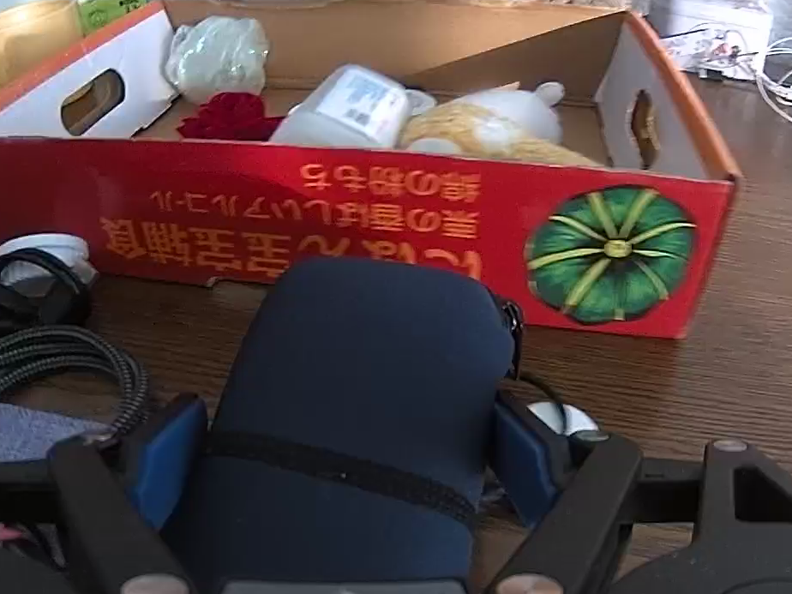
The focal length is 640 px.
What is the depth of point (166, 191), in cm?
23.4
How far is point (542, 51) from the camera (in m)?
0.385
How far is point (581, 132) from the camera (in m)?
0.366
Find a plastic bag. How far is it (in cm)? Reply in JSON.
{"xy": [217, 55], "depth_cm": 38.6}
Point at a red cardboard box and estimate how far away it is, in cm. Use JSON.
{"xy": [612, 249], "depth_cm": 20.3}
